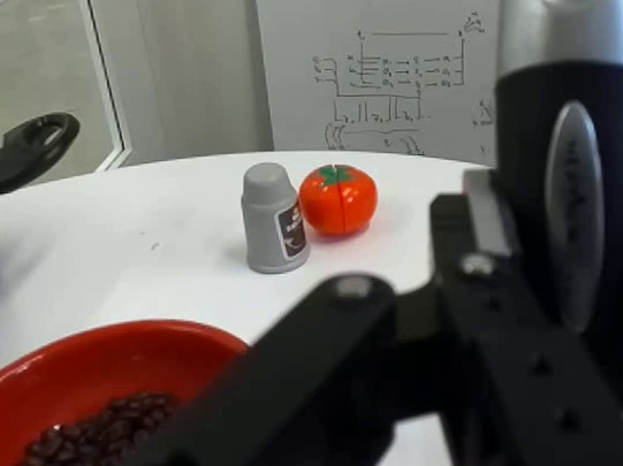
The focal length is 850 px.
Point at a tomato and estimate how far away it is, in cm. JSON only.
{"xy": [336, 192], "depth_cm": 61.9}
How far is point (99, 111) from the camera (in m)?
1.711
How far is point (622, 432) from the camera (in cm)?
8.6
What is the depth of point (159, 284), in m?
0.600
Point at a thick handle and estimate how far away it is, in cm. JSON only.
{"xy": [39, 140], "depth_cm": 55.9}
